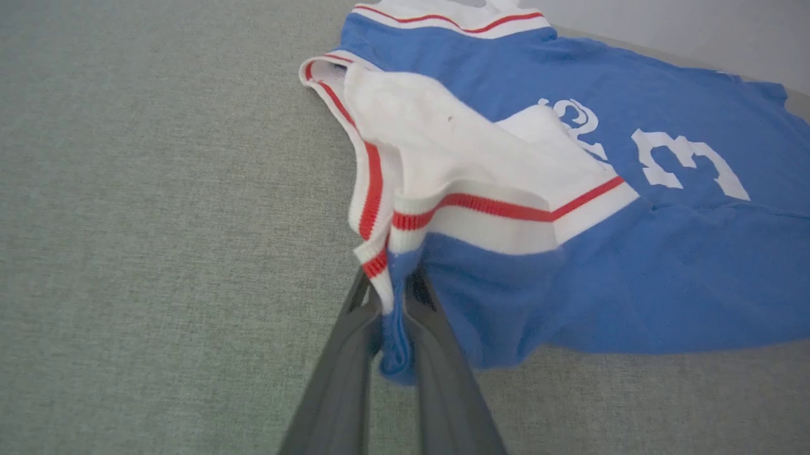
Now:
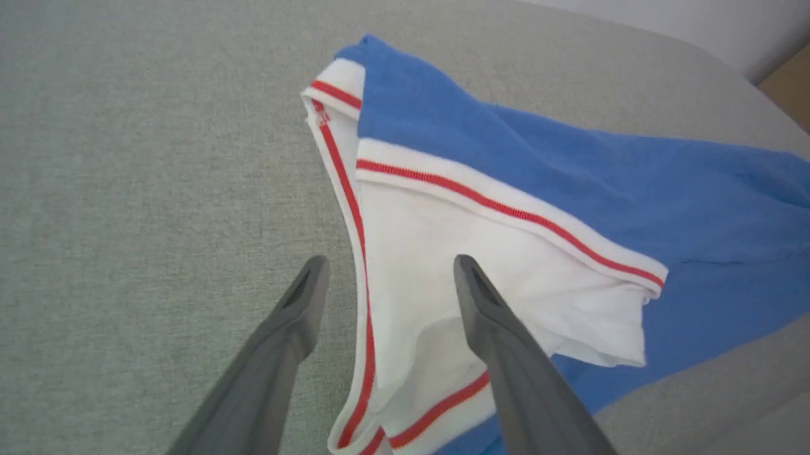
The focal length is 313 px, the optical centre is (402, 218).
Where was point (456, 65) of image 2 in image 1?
hidden
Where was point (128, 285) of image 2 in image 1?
[158, 402]
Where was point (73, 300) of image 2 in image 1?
[104, 409]
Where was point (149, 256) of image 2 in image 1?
[184, 371]
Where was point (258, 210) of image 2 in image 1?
[304, 330]
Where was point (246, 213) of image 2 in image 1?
[291, 332]
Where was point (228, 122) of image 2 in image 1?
[290, 209]
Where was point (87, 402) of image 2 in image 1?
out of view
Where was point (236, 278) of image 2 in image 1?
[268, 414]
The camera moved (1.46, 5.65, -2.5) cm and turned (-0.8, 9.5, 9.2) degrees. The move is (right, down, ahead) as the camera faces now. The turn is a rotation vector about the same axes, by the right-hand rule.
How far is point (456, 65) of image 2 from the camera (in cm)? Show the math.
In image 1: hidden, so can't triangulate
Estimated depth ~ 24.0 cm
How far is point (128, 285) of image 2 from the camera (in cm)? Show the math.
In image 1: (158, 402)
Lens distortion: too large to triangulate
Estimated depth ~ 12.4 cm
